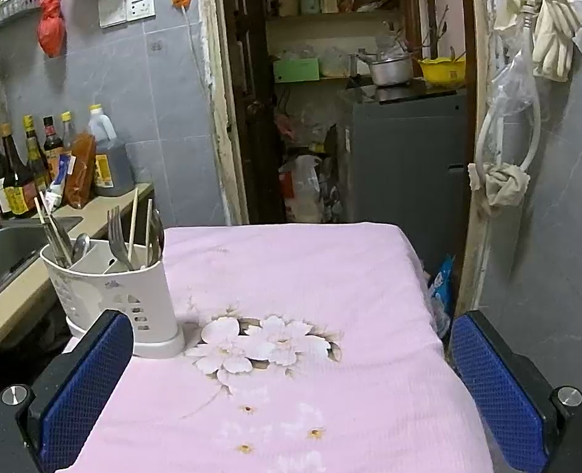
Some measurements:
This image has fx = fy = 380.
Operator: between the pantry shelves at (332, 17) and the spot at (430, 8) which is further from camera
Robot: The pantry shelves at (332, 17)
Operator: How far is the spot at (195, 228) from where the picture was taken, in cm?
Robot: 75cm
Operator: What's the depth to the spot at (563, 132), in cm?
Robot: 69cm
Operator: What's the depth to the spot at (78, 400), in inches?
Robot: 3in
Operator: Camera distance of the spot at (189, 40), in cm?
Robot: 85cm
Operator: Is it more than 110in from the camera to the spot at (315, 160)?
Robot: No
